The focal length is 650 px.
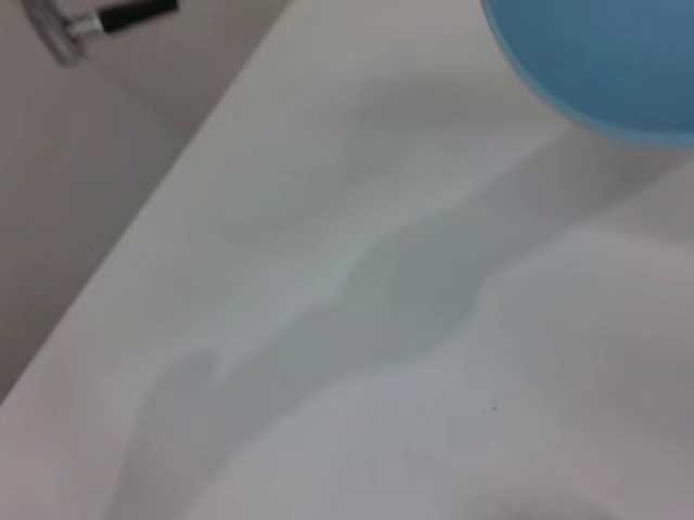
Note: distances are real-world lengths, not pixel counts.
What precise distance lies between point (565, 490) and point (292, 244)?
237 millimetres

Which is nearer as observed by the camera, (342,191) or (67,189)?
(342,191)

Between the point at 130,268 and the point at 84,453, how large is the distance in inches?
6.44

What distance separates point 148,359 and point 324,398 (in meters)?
0.181

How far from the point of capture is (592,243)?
11.16 inches

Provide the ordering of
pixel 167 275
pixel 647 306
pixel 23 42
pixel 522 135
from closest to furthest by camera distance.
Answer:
1. pixel 647 306
2. pixel 522 135
3. pixel 167 275
4. pixel 23 42

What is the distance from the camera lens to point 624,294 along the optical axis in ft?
0.865

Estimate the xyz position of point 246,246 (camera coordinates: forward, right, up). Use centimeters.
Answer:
(45.8, -7.5, 1.1)

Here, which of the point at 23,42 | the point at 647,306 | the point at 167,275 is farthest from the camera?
the point at 23,42

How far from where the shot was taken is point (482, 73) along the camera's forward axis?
0.395 meters

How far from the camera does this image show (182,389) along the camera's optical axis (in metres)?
0.418

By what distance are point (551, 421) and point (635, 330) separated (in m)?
0.048

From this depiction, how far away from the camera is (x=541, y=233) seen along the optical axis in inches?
11.95

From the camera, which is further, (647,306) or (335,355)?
(335,355)

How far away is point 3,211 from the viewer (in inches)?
30.79

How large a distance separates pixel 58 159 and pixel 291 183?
468mm

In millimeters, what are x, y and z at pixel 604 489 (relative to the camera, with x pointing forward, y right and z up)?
(233, 88, -80)

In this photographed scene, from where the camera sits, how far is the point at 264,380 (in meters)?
0.374

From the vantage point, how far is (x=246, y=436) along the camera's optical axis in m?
0.360

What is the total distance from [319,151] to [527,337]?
0.237 meters

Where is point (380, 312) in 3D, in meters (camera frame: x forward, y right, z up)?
(0.343, 0.013, -0.027)

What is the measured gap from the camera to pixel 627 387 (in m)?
0.245
